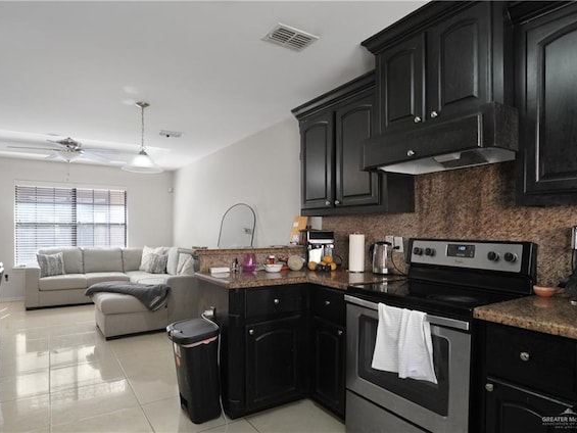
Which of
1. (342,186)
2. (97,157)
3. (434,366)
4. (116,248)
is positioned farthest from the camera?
(116,248)

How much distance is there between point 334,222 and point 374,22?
176 centimetres

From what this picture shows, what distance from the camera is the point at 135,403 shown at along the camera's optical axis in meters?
2.70

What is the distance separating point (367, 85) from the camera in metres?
2.75

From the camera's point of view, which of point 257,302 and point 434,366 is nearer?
point 434,366

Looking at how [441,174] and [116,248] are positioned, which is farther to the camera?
[116,248]

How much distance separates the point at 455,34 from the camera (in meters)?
1.99

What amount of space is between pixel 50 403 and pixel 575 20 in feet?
12.9

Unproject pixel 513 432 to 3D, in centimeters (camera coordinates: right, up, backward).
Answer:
(92, -88, -154)

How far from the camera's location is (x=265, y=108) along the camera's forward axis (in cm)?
390

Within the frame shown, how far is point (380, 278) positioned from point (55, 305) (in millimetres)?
5668

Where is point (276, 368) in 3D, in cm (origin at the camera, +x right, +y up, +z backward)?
(-9, -108, -261)

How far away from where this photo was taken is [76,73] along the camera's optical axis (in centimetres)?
293

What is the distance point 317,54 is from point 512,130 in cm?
143

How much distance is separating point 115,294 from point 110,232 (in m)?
3.54

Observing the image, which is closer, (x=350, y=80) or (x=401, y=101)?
(x=401, y=101)

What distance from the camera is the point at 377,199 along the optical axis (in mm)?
2724

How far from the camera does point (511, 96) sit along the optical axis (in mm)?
1906

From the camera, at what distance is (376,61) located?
8.06 ft

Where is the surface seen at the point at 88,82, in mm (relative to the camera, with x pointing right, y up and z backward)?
(-1737, 1165, -3117)

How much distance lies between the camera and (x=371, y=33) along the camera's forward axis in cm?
239

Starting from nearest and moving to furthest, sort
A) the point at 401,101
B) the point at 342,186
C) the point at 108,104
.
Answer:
the point at 401,101
the point at 342,186
the point at 108,104

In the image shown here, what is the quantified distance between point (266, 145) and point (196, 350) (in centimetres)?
288
